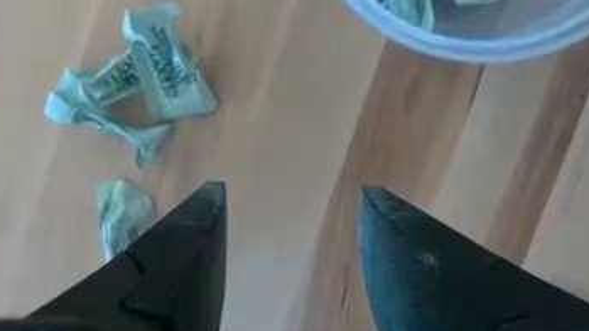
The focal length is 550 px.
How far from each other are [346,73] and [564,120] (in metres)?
0.095

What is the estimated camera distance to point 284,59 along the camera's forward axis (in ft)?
0.819

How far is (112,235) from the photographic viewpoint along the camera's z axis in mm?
253

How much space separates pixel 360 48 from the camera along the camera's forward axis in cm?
24.6

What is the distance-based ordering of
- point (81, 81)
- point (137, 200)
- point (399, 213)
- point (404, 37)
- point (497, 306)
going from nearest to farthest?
1. point (497, 306)
2. point (399, 213)
3. point (404, 37)
4. point (81, 81)
5. point (137, 200)

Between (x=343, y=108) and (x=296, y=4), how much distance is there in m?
0.053

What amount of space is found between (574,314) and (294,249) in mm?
198

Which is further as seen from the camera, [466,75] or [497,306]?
[466,75]

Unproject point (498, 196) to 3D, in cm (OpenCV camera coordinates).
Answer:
(8.9, 1.3, 25.0)

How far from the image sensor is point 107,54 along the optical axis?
255mm

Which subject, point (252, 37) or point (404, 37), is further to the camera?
point (252, 37)

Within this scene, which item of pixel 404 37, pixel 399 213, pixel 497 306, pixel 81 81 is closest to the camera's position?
pixel 497 306

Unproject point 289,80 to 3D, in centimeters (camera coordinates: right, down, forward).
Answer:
(-0.3, -3.9, 25.0)

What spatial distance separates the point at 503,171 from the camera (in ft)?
0.814

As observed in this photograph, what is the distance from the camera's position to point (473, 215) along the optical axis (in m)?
0.251

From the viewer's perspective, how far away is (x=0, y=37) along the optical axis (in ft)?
0.847

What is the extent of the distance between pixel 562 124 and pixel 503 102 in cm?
2.6

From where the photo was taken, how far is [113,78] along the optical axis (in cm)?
24.4

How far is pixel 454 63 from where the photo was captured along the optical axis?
244mm

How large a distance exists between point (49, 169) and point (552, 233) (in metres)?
0.235

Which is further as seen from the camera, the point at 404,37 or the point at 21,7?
the point at 21,7

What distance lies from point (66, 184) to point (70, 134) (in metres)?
0.025

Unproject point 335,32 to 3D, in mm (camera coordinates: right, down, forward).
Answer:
(18, -60, 247)
